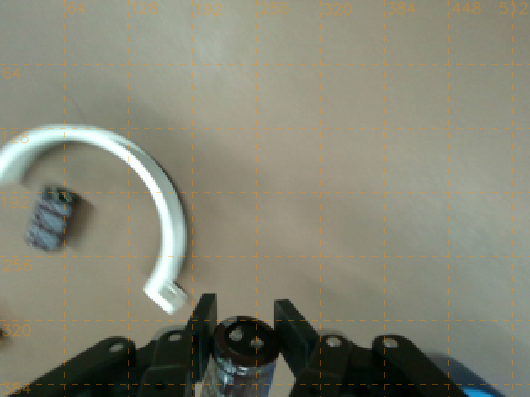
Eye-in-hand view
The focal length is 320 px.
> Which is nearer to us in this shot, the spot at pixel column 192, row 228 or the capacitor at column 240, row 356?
The capacitor at column 240, row 356 is nearer the lens.
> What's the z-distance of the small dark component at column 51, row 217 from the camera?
I'd estimate 251 mm.
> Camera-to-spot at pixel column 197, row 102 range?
244 mm.
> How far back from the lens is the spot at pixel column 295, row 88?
Roughly 234 mm from the viewpoint.
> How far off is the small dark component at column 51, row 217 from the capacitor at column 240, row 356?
Straight line: 210 mm.
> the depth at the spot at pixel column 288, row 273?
Somewhere near 267 mm.
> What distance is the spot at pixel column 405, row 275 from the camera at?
257 mm from the camera.
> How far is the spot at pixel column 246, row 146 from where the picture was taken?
I'd say 247 mm.
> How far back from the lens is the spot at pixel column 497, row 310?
That's 255 mm.
